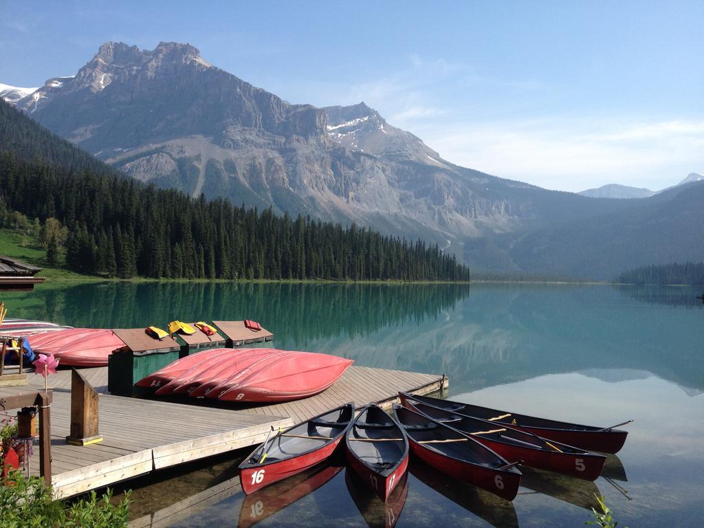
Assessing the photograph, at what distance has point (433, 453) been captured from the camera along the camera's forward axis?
13648 millimetres

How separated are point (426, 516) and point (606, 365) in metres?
28.7

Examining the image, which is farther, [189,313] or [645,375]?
[189,313]

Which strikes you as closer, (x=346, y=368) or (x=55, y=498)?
(x=55, y=498)

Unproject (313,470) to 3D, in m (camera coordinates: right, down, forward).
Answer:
(-0.99, 5.37, 13.85)

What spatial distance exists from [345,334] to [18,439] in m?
34.6

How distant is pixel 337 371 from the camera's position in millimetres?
20984

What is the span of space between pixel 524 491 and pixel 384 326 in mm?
38363

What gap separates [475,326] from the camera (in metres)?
58.2

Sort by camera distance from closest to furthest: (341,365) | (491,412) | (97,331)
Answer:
1. (491,412)
2. (341,365)
3. (97,331)

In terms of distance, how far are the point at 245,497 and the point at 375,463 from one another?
3118 mm

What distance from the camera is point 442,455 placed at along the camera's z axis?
13414 millimetres

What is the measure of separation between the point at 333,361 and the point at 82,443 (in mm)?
11013

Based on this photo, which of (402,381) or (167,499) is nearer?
(167,499)

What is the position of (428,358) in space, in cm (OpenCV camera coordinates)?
(531, 655, 3694)

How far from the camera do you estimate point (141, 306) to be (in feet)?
187

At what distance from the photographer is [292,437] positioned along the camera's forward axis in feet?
47.0

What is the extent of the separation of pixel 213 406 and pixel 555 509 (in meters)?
10.8

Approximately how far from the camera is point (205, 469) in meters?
13.7

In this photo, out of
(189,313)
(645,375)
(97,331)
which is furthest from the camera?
(189,313)

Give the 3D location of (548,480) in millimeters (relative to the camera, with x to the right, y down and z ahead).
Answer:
(5167, 5692, 14039)

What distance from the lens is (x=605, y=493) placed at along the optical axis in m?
13.6

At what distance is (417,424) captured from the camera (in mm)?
16156
